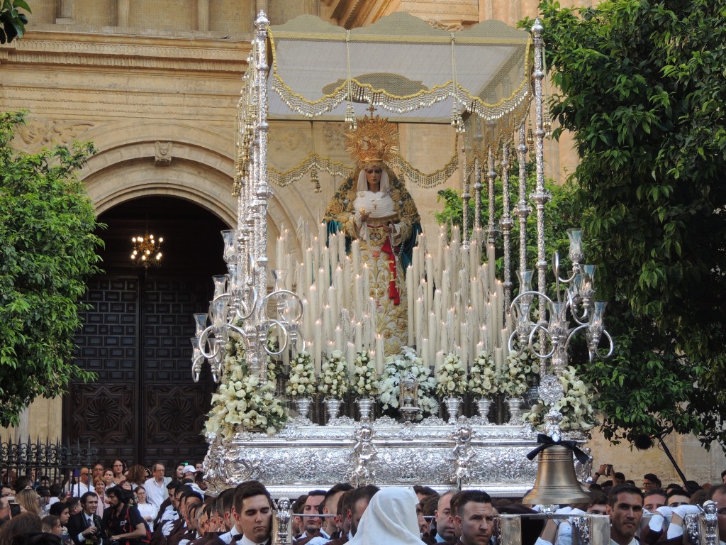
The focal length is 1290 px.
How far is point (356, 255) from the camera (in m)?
11.352
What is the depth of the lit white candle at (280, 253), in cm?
1130.5
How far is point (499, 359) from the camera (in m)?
11.055
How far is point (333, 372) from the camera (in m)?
10.602
